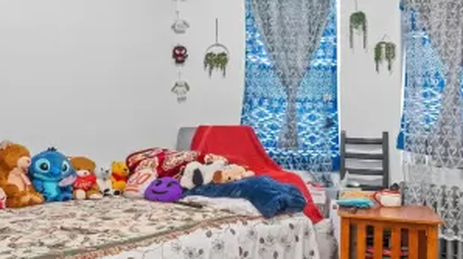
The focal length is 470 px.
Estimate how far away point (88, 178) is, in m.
3.158
